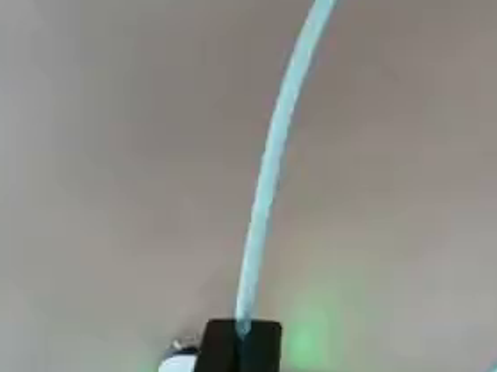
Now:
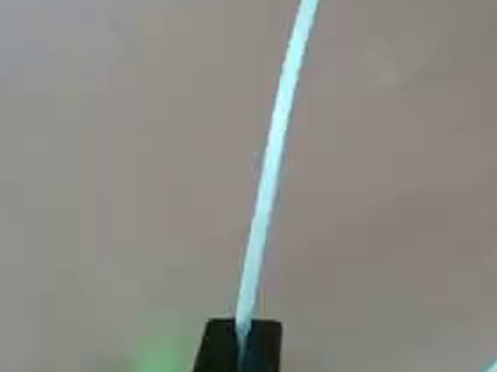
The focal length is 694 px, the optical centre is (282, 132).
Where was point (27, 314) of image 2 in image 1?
[194, 286]
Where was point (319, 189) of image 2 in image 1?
out of view
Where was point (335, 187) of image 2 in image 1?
out of view
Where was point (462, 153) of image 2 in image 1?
out of view
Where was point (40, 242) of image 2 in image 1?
[225, 240]
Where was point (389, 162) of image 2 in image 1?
out of view
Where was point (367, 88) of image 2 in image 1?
out of view
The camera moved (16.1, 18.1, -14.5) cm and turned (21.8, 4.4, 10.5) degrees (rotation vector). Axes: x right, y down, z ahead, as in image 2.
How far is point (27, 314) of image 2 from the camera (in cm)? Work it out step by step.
Same point in image 1: (194, 286)
Lens distortion: small
With the camera's turn undone = (194, 286) rotated by (-21.8, -4.4, -10.5) degrees = (180, 632)
Disparity in y = 632 - 314 = 318 px
Pixels from centre = 632 - 132 = 500 px
Depth = (focal length × move down - pixels from centre × move ahead) / disparity = (694 × 18.1 - 500 × (-14.5)) / 318 = (12561.4 - (-7250)) / 318 = 19811.4 / 318 = 62.3 cm
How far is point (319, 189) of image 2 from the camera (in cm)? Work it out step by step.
Same point in image 1: out of view, so can't triangulate
Depth by eye ≈ 52.1 cm
